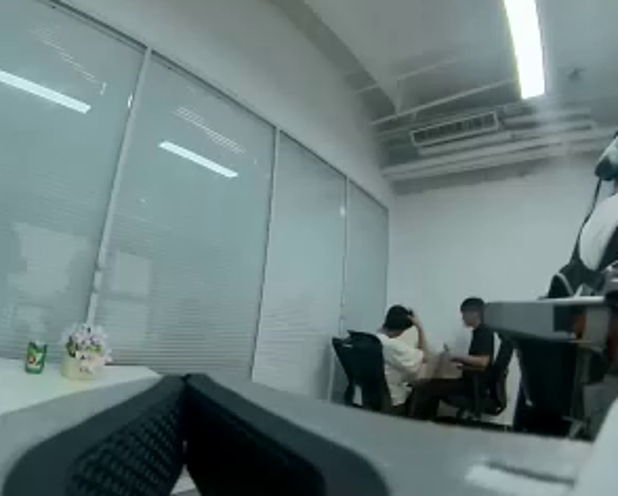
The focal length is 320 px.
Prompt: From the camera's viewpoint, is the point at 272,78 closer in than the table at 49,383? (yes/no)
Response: no

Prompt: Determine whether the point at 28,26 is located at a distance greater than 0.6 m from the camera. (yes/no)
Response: yes

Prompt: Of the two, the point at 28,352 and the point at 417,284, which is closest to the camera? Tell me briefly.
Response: That's the point at 28,352.

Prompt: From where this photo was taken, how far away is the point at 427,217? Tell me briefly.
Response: Somewhere near 4.08 m.

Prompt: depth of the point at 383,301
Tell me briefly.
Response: 3.87 m or so.

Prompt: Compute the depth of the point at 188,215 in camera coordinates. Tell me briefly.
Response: About 1.55 m from the camera.

